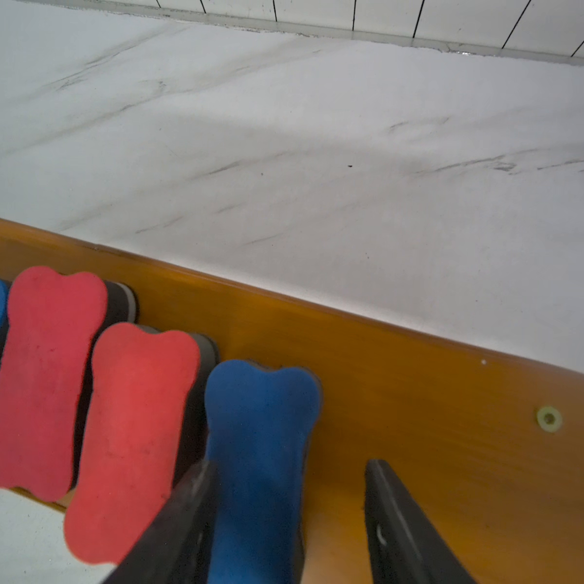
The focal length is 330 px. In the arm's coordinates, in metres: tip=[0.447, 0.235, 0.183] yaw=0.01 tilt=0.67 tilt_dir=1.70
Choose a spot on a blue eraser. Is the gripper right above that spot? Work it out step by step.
Blue eraser: at (260, 419)
Where the gripper would land: (293, 478)
Error right in the image ≈ -0.010 m
Error up in the image ≈ 0.015 m
Image right, in the arm's axes = (cos(yaw), sin(yaw)) = (cos(0.01), sin(0.01)) = (1.000, 0.010)
Image up, in the arm's axes = (-sin(yaw), cos(yaw)) = (-0.010, 1.000)
Move = error right · image right + error up · image up = -0.010 · (1.000, 0.010) + 0.015 · (-0.010, 1.000) = (-0.010, 0.015) m
Target = tip + move = (0.447, 0.235) + (-0.010, 0.015) = (0.437, 0.250) m
Length of the move = √((-0.010)² + 0.015²) = 0.018 m
Lined up (within 0.02 m)? 0.018 < 0.02, so yes
